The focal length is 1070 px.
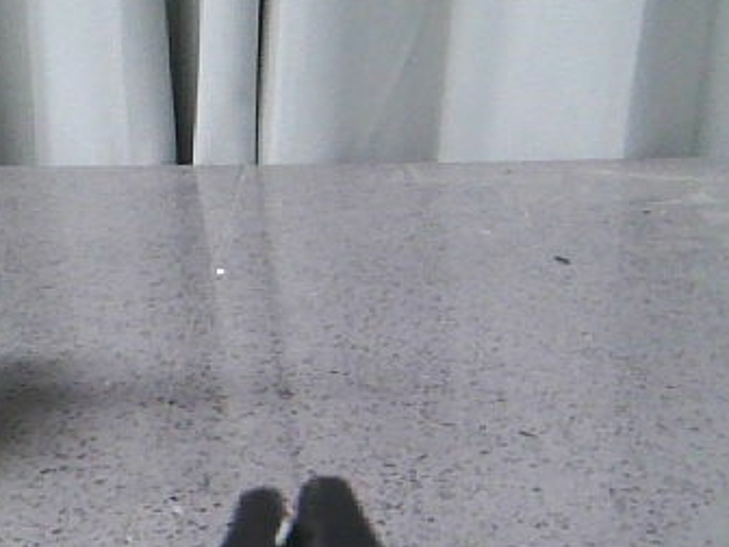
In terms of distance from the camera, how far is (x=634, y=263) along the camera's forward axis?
1.677 feet

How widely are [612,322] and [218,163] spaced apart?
329 mm

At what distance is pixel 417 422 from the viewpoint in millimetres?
362

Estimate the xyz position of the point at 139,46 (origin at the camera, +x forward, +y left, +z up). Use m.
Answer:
(0.664, 0.141, 0.143)

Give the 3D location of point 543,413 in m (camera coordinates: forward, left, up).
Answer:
(0.368, -0.060, -0.047)

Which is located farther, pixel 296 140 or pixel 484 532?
pixel 296 140

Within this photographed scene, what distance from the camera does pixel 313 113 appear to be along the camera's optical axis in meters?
0.684

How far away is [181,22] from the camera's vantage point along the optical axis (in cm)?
68.1

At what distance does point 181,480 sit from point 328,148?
1.318ft

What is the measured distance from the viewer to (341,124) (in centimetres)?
69.6

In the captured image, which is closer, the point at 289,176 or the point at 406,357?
the point at 406,357

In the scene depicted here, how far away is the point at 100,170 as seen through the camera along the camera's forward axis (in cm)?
66.9

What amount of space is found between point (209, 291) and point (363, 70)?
0.264 m

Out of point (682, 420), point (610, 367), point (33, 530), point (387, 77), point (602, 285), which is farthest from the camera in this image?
point (387, 77)

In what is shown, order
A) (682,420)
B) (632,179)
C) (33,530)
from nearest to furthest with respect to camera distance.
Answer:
1. (33,530)
2. (682,420)
3. (632,179)

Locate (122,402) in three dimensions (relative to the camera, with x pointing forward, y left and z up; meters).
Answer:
(0.373, 0.086, -0.046)

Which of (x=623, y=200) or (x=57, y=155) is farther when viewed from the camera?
(x=57, y=155)

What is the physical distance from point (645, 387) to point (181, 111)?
0.411m

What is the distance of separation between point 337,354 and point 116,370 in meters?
0.085

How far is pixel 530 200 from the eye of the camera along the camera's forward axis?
60.7cm

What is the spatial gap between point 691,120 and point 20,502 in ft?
1.776

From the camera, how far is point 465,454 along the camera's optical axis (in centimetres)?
34.2

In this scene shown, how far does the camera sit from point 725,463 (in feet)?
1.113
